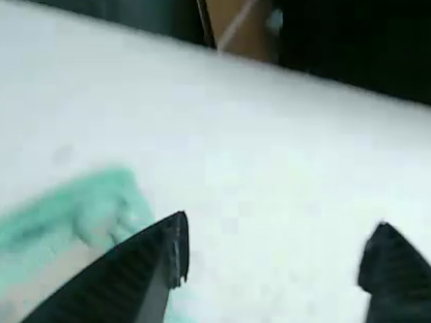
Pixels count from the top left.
Q: What depth does the camera see pixel (24, 113) at?
(A) 234.0 centimeters
(B) 108.5 centimeters
(C) 23.3 centimeters
(D) 50.3 centimeters
A: D
Q: Tell me: pixel (395, 187) or pixel (34, 139), which is nearer the camera?
(A) pixel (395, 187)
(B) pixel (34, 139)
A: A
Q: Work out how far pixel (273, 322) is from the camera's viewpoint.
(A) 18.8 centimeters
(B) 34.2 centimeters
(C) 10.4 centimeters
A: B
Q: Tell me the distance from the viewpoint to pixel (218, 254).
(A) 37.9 centimeters
(B) 23.5 centimeters
(C) 14.6 centimeters
A: A
Q: Depth reading at pixel (78, 148)?
(A) 46.5 centimeters
(B) 74.4 centimeters
A: A
